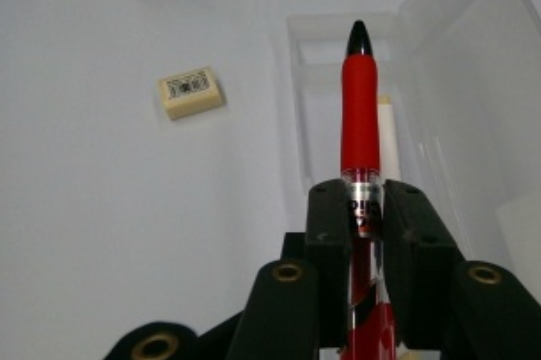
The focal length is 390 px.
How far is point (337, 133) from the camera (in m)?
0.230
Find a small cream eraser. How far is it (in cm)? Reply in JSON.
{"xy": [190, 91], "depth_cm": 22.3}
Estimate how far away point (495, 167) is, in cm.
17.5
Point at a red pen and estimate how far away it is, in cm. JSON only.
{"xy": [368, 355], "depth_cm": 8.1}
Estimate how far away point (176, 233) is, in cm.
19.9
